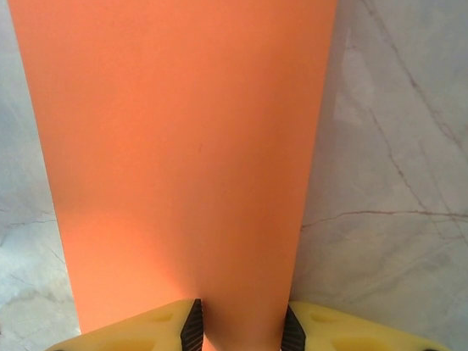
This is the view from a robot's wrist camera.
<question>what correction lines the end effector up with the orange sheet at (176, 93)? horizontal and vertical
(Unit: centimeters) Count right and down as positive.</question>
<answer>[-1.6, -5.8]</answer>
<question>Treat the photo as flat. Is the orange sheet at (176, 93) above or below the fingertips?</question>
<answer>above</answer>
